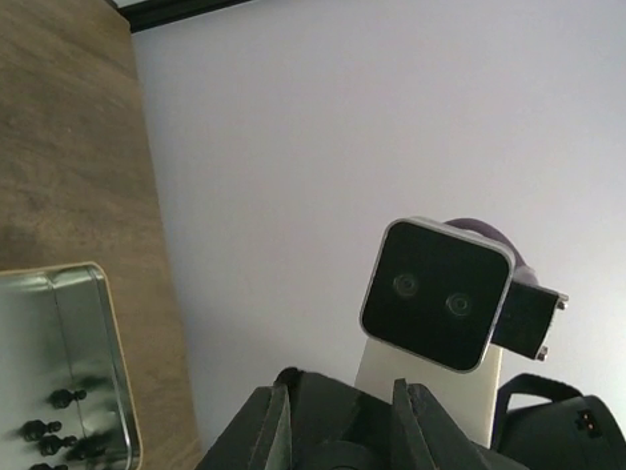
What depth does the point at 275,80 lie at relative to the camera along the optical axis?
0.777m

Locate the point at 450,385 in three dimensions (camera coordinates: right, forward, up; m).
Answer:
(0.047, 0.176, -0.051)

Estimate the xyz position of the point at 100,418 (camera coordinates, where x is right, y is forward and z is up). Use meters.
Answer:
(-0.183, 0.460, -0.159)

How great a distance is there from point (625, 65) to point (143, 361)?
0.737 metres

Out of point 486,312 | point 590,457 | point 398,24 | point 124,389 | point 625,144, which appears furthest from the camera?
point 398,24

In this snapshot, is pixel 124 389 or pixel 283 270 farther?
pixel 283 270

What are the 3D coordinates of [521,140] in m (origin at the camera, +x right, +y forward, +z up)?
(0.292, 0.714, 0.133)

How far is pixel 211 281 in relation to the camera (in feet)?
2.522

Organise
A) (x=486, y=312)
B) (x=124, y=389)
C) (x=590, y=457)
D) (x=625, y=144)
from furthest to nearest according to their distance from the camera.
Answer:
1. (x=625, y=144)
2. (x=124, y=389)
3. (x=590, y=457)
4. (x=486, y=312)

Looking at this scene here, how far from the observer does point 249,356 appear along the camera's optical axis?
755 millimetres

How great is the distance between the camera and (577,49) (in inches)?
27.81

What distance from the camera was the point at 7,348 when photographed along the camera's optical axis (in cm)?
40.9

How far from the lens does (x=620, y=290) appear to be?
68.5 centimetres

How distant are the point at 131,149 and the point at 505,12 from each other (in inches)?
21.80

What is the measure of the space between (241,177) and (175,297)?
0.643 feet

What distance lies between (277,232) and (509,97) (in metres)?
0.381

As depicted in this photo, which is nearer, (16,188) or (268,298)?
(16,188)

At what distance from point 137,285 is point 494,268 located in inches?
21.10

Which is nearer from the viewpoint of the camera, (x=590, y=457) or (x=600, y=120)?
(x=590, y=457)

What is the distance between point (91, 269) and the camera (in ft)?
1.511

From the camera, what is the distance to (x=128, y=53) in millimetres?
736

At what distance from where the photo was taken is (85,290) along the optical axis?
46.3cm

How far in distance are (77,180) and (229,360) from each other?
337 mm
